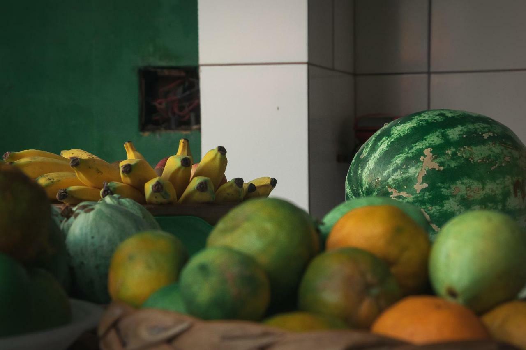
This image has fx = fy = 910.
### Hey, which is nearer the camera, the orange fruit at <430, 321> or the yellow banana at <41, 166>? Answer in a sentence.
The orange fruit is nearer the lens.

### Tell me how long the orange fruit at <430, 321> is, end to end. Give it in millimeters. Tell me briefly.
81 millimetres.

